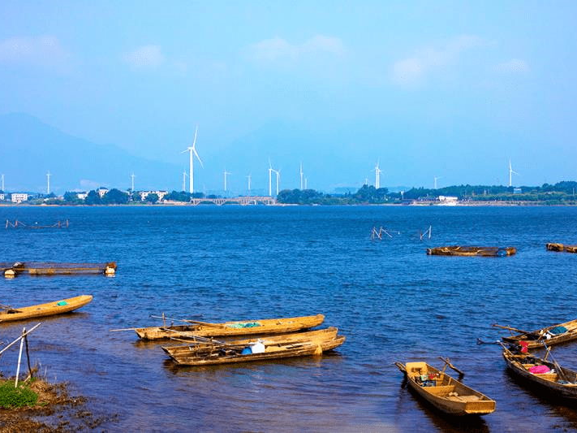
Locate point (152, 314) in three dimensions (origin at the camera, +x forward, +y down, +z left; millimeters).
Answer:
(47153, 6848, 9446)

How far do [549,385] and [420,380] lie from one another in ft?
17.5

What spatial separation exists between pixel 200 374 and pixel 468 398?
12.9m

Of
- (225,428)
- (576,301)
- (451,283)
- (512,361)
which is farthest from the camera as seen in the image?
(451,283)

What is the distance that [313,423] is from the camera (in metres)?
25.9

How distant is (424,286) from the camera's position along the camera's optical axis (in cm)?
5993

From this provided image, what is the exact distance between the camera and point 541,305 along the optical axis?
165 ft

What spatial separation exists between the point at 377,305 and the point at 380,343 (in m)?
12.0

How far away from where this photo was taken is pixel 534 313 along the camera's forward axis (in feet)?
155

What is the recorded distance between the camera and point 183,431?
2503 centimetres

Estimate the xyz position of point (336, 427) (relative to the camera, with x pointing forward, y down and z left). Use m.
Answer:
(25.43, 7.94, -1.80)

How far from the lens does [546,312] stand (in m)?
47.5

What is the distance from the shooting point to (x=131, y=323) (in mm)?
43749

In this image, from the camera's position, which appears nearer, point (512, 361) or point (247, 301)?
point (512, 361)

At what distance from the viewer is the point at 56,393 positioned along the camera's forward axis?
2781cm

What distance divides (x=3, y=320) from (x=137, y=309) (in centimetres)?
942

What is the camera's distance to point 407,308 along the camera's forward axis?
48942 millimetres

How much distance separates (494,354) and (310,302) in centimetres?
1878

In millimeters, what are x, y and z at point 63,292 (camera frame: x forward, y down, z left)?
(56462, 6369, 18753)

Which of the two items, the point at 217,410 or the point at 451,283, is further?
the point at 451,283

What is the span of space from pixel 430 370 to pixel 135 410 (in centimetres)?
1284

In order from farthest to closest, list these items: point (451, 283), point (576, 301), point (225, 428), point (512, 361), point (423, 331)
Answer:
point (451, 283), point (576, 301), point (423, 331), point (512, 361), point (225, 428)

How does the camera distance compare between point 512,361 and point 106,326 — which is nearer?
point 512,361
